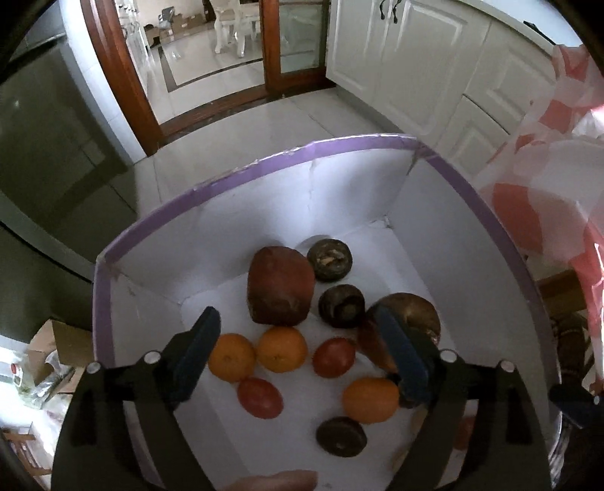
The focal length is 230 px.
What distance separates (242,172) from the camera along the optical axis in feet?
0.411

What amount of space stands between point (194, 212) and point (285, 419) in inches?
7.01

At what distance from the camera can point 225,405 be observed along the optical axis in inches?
6.41

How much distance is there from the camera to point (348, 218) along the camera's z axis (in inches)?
8.50

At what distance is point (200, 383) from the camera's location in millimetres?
167

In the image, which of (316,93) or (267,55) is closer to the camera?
(267,55)

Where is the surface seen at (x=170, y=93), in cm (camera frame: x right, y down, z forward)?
(-93.2, -110.7, 118.3)

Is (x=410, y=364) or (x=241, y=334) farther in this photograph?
(x=241, y=334)

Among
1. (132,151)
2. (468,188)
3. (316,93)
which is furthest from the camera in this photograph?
(316,93)

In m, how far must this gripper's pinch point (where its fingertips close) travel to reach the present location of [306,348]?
0.057

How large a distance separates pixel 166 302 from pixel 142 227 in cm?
9.4

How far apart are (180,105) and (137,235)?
1.473 m

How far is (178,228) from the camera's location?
13.0 cm

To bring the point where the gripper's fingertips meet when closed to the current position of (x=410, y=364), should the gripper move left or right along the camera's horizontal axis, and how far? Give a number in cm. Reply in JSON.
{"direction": "right", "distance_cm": 4.1}

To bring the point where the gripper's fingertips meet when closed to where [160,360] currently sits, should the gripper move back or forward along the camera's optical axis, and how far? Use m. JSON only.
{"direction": "back", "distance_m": 0.066}

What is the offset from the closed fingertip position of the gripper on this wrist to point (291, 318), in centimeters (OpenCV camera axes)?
(-0.7, 1.6, 3.6)

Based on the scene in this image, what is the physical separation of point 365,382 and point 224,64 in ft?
6.938

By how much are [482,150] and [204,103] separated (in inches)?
54.65

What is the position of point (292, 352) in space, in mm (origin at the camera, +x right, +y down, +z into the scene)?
(-7, 76, 158)

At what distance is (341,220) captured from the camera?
0.213 m

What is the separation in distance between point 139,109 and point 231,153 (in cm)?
54.1

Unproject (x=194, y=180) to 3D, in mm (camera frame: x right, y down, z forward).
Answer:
(-431, -277, 840)

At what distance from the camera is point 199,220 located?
0.135 metres

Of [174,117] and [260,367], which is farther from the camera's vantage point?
[174,117]

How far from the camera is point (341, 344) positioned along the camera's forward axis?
168 mm

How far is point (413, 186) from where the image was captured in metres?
0.176

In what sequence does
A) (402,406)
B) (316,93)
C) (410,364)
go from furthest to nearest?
(316,93) > (402,406) > (410,364)
